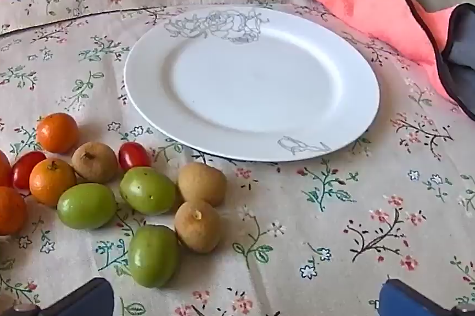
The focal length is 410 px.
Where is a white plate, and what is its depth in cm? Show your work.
Position in the image: (244, 83)
Opposite edges: (125, 69), (379, 98)
Size in the image = sqrt((379 - 125)^2 + (98 - 69)^2) = 256 px
Physical size: about 20.3 cm
Distance = focal length * physical size / size in the image = 410 * 20.3 / 256 = 32.5 cm
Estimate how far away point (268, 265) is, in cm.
23.0
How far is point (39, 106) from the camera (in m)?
0.303
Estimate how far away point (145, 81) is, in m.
0.301
